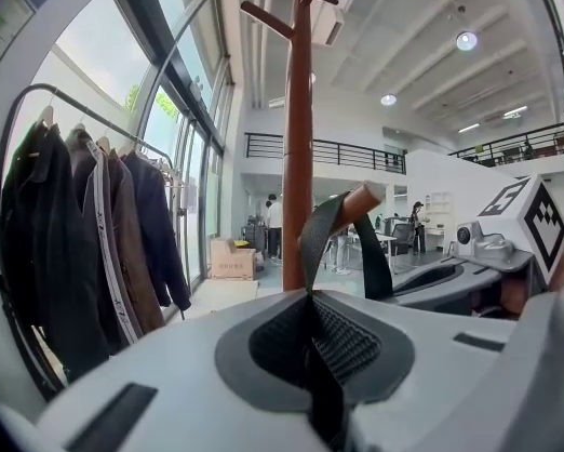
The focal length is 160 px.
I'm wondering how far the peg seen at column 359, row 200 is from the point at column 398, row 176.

about 6.57 m

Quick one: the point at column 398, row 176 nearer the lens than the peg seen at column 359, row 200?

no

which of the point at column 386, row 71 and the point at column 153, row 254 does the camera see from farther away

the point at column 386, row 71

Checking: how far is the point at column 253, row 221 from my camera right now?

about 3.31 m

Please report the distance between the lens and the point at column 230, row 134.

about 3.45 m

